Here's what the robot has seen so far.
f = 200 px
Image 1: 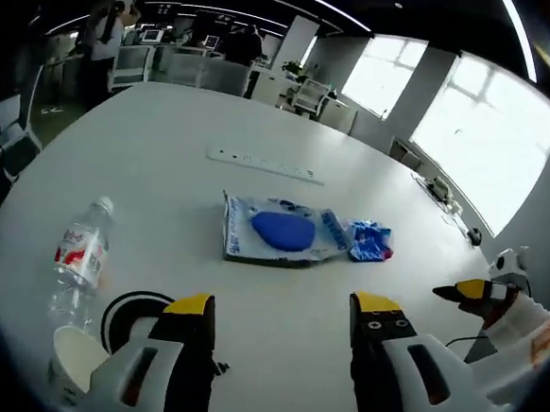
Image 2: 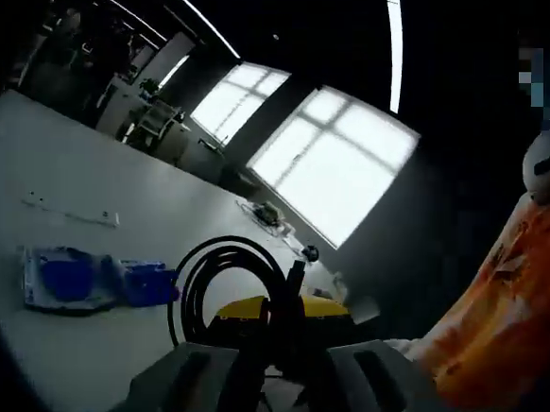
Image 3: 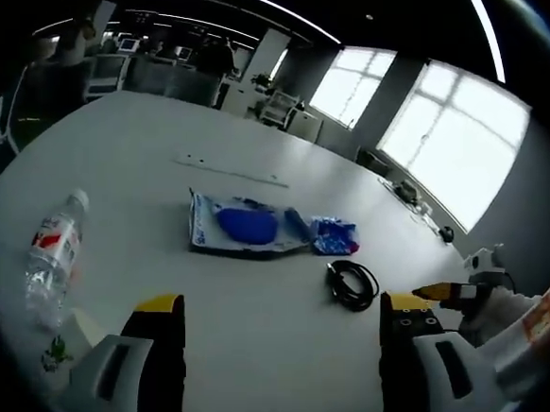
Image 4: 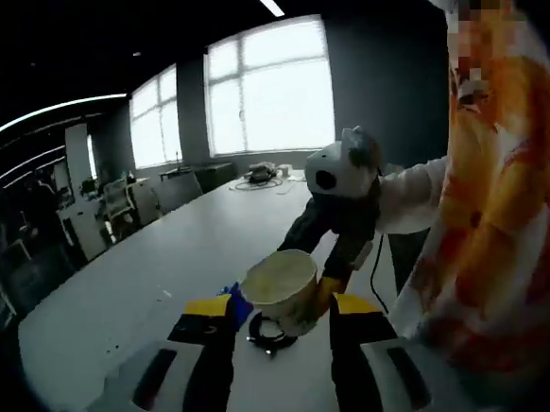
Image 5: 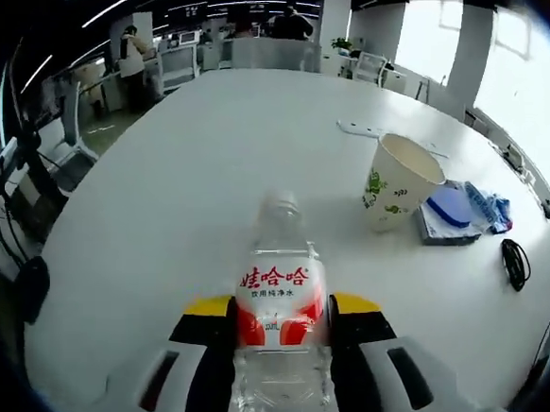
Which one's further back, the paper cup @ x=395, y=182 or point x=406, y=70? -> point x=406, y=70
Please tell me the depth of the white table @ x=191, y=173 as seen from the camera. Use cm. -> ~22.8 cm
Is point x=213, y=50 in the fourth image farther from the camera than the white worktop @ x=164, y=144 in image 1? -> yes
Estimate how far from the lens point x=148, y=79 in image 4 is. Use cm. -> ~274.5 cm
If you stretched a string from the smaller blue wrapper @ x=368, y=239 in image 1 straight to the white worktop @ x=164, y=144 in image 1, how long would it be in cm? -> ~47.6 cm
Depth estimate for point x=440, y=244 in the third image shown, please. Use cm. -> ~90.6 cm
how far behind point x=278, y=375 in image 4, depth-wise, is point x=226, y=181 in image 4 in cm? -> ~221.6 cm
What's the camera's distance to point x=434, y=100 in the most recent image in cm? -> ~88.4 cm
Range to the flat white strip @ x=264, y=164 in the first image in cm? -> ~44.9 cm
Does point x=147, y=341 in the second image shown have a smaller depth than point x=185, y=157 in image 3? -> yes
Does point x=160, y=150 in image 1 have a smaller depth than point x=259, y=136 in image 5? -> no
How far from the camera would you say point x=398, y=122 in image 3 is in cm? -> ~228.2 cm
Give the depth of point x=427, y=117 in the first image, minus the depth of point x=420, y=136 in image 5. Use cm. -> 158.0 cm
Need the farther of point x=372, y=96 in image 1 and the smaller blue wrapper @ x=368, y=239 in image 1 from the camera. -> point x=372, y=96 in image 1
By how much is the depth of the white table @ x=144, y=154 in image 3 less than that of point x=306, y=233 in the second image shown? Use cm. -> 197.7 cm
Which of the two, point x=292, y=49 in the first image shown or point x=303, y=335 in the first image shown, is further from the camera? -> point x=292, y=49 in the first image shown
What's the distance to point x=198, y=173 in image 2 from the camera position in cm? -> ~144.7 cm
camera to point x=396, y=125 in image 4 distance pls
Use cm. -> ~171.6 cm
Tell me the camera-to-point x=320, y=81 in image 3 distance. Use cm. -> ~389.2 cm
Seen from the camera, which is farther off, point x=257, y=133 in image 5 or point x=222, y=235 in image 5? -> point x=257, y=133 in image 5
